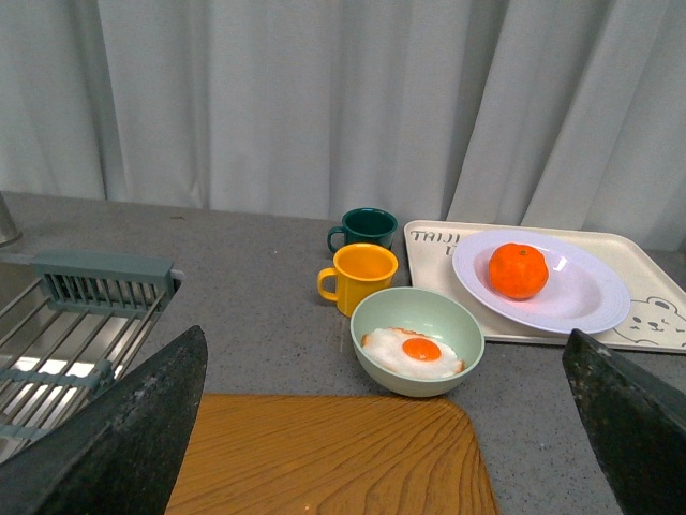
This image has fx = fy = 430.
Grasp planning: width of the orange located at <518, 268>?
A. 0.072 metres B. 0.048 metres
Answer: A. 0.072 metres
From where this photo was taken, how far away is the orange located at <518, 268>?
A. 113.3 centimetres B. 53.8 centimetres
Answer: B. 53.8 centimetres
